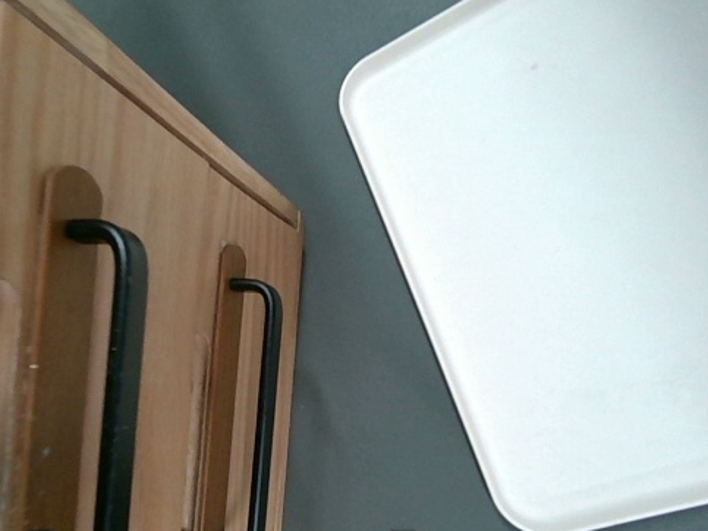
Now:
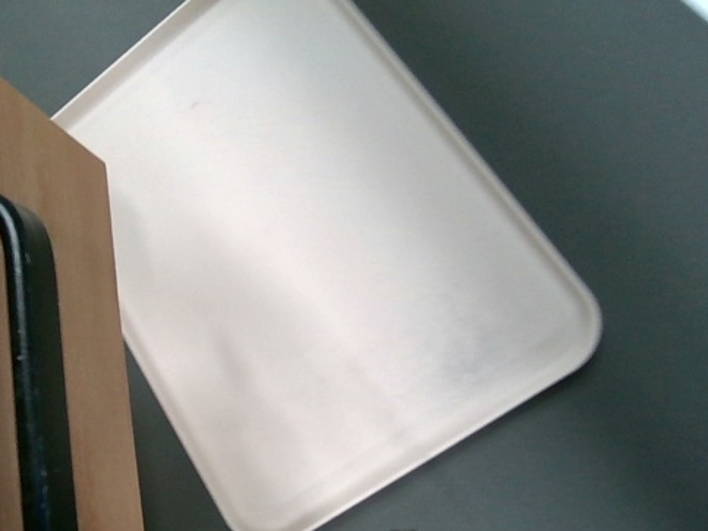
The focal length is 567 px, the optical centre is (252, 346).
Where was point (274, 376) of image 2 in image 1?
[572, 370]
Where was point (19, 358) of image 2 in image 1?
moved
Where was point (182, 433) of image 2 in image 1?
[455, 405]
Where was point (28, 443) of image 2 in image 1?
moved
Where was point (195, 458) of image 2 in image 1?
[465, 432]
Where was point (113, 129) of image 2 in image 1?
[433, 79]
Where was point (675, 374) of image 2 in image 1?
out of view
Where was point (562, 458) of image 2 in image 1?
out of view
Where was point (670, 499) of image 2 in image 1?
out of view
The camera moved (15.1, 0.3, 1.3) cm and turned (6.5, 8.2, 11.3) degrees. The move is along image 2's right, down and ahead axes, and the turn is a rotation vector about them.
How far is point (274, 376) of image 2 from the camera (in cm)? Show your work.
Same point in image 1: (572, 370)
Lens distortion: small
Corrected for the turn = (572, 370) rotated by (-6.5, -8.2, -11.3) degrees = (479, 379)
Disparity in x = 479 - 274 = 205 px
Pixels from centre = 479 - 252 = 227 px
Depth = (focal length · move right - pixels from centre · move ahead) / disparity = (567 · 15.1 - 227 · 1.3) / 205 = (8561.7 - 295.1) / 205 = 8266.6 / 205 = 40.3 cm
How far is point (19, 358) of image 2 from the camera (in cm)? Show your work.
Same point in image 1: it moved, so can't triangulate
Depth by eye ≈ 13.3 cm
